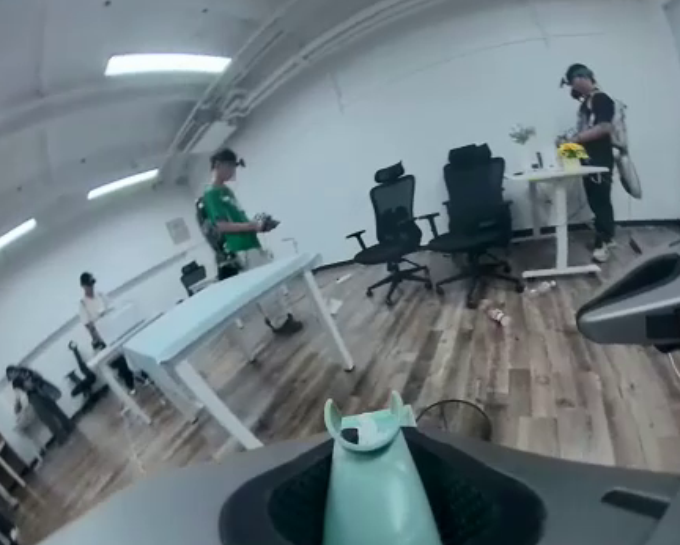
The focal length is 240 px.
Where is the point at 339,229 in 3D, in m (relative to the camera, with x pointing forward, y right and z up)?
(3.671, -0.017, 0.666)

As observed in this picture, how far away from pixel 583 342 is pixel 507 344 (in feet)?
1.300

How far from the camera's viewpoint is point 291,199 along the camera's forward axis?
12.823 feet

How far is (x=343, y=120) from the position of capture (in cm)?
293.4

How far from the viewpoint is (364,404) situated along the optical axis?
106.2 centimetres

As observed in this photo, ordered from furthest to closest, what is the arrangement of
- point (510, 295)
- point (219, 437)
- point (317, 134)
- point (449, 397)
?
point (317, 134) > point (510, 295) > point (219, 437) > point (449, 397)

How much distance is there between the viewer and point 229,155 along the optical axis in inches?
74.47

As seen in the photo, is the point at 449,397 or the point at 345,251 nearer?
the point at 449,397

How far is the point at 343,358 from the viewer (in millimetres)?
1332

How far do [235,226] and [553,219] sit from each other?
3192 mm

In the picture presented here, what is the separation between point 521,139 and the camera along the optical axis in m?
1.274

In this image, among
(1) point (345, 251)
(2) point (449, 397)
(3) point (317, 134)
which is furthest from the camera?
(1) point (345, 251)

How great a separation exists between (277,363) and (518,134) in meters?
2.443

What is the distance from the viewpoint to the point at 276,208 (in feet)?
13.700

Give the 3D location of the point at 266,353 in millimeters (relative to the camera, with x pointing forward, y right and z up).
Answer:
(2042, -676, -713)

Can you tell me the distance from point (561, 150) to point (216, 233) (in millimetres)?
2487

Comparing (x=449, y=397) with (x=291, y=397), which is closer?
(x=449, y=397)

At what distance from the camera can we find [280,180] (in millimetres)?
3867

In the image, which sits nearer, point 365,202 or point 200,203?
point 200,203

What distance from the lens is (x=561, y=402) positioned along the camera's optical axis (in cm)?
59.1

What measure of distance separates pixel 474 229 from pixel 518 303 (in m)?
0.640

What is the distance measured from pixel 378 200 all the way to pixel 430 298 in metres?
1.115

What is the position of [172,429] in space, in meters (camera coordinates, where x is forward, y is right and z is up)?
(1.463, -1.386, -1.165)
